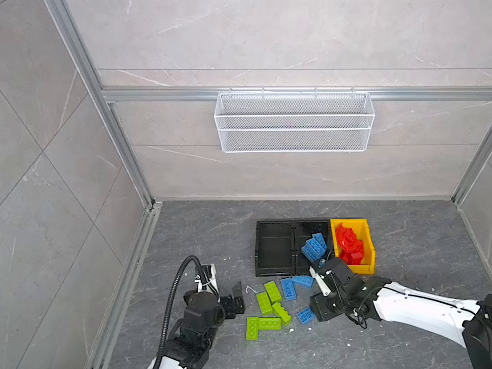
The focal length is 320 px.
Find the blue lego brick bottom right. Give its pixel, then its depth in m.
(318, 237), 1.085 m
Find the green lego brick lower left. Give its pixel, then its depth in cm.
(252, 323), 92.0 cm
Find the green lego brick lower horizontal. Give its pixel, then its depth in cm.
(263, 323), 91.4 cm
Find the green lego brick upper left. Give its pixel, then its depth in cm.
(266, 307), 93.5 cm
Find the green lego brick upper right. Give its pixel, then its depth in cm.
(273, 293), 95.9 cm
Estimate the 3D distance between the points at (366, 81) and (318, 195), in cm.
45.6
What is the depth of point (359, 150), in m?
0.969
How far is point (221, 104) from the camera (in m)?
0.936
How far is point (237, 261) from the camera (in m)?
1.058
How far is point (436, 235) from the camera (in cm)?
113.4
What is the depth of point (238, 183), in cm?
121.3
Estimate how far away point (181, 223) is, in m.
1.158
